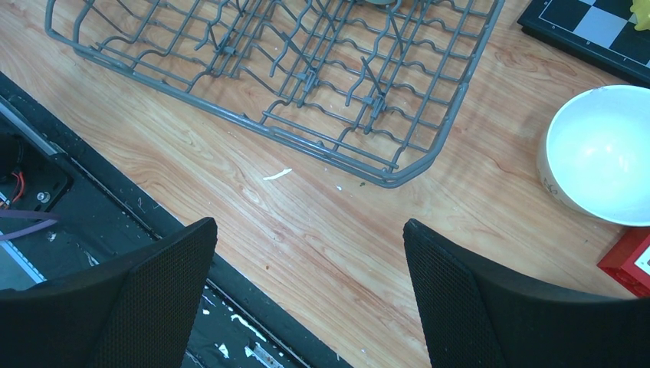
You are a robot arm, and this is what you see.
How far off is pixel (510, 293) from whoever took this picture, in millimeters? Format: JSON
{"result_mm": 68}
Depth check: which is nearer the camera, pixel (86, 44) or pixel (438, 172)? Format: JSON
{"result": "pixel (438, 172)"}
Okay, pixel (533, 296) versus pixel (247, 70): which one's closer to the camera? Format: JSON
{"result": "pixel (533, 296)"}
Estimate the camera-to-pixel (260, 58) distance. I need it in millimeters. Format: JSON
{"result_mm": 408}
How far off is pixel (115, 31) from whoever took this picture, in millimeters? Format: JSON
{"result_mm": 457}
